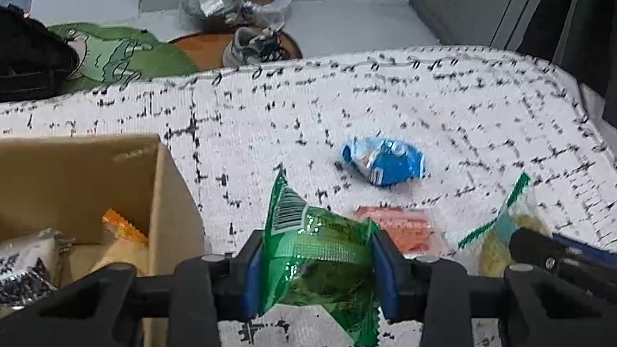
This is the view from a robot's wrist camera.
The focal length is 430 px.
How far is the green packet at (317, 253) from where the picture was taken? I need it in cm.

The green packet at (317, 253) sits about 13.1 centimeters away.

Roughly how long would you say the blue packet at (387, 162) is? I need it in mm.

56 millimeters.

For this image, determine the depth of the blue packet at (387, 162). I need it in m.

It's about 0.295 meters away.

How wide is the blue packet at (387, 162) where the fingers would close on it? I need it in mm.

35 millimeters wide.

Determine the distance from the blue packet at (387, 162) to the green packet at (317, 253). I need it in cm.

About 17.2 centimeters.

